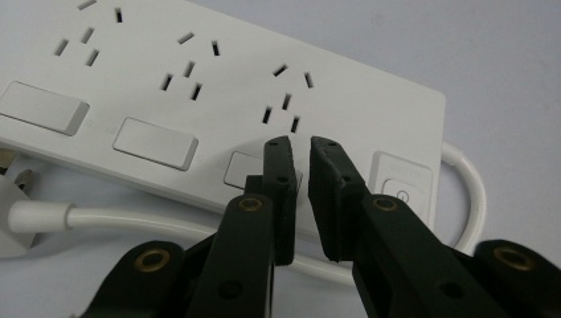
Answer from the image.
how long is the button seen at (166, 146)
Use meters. 0.030 m
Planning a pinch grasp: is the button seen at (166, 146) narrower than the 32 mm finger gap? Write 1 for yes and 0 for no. 1
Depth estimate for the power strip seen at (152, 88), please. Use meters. 0.118 m
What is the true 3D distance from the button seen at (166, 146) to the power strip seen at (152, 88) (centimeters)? 2.7 cm
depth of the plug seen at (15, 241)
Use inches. 4.0 in
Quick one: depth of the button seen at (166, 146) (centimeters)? 11.1 cm
